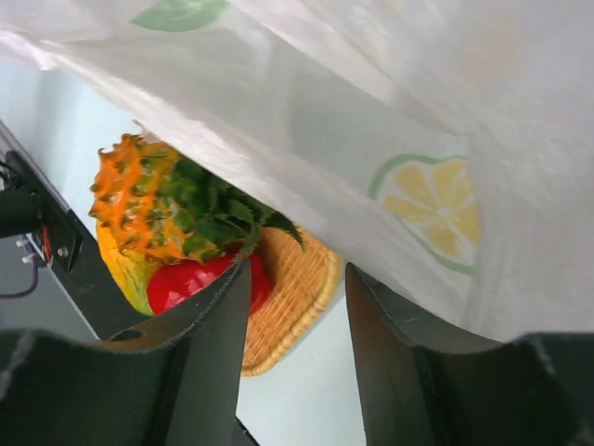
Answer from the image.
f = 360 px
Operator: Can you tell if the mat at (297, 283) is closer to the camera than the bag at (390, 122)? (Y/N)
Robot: N.
